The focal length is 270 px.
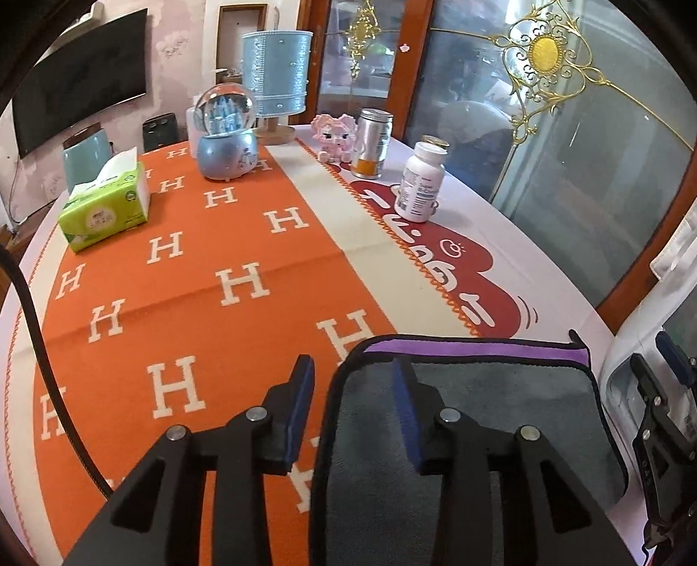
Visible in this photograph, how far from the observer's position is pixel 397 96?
0.590 metres

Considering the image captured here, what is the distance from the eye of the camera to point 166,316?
204 mm

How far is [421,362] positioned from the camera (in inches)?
7.78

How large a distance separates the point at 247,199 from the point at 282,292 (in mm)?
176

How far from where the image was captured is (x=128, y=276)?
0.737 ft

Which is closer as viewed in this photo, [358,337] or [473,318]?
[358,337]

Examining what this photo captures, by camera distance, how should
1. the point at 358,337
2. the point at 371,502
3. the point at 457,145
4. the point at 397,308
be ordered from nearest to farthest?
the point at 371,502
the point at 358,337
the point at 397,308
the point at 457,145

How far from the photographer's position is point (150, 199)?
32.8cm

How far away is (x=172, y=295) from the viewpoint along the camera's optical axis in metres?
0.219

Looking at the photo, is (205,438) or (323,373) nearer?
(205,438)

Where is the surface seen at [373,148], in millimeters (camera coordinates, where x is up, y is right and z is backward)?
(212, 39, -393)

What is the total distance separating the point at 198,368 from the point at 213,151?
1.050 feet

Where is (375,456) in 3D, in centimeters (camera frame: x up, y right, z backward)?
(-10.5, 1.7, -14.1)

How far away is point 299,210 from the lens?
0.336 m

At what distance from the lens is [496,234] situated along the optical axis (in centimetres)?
37.9

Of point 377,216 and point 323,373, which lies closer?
point 323,373

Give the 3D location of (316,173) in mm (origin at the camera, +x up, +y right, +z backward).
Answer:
(177, -51, -416)

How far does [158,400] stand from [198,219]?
0.750 ft

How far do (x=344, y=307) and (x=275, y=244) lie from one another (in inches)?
4.25

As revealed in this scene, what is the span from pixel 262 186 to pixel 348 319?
0.254 m

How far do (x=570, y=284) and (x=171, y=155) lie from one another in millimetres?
793

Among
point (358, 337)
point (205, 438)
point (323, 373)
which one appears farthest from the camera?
point (358, 337)

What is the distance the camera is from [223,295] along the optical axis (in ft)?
0.750
